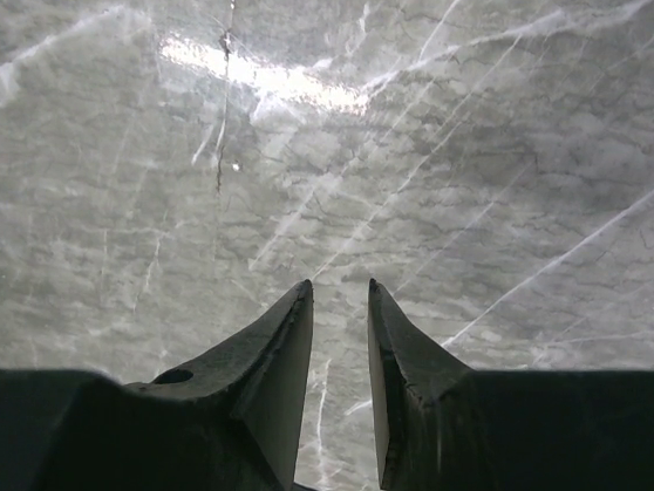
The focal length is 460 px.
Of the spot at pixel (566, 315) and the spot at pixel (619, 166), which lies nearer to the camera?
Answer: spot at pixel (619, 166)
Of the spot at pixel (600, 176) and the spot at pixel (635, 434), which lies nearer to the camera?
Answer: spot at pixel (635, 434)
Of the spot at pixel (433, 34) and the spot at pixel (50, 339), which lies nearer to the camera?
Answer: spot at pixel (433, 34)
